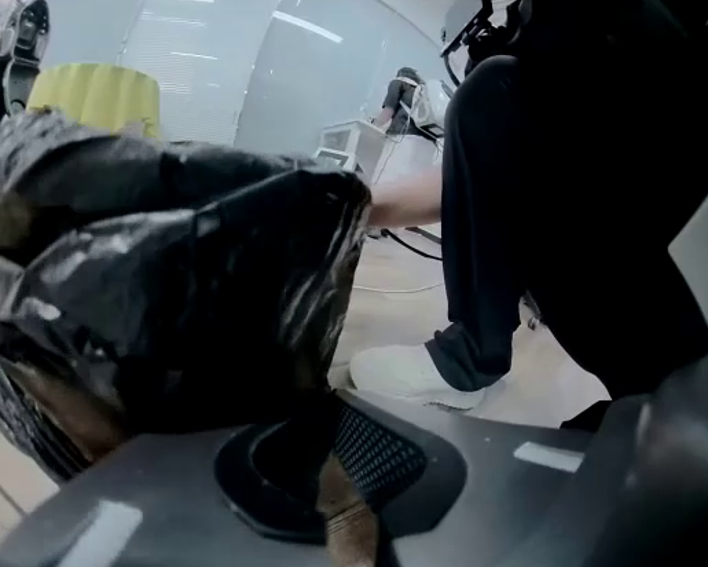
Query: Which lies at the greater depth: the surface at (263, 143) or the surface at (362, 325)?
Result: the surface at (263, 143)
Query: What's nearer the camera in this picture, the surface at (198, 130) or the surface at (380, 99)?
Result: the surface at (198, 130)
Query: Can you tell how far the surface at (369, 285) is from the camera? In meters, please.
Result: 0.73 meters
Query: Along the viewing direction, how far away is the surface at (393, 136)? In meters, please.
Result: 1.39 meters
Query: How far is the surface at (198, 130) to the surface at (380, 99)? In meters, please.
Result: 1.72 meters
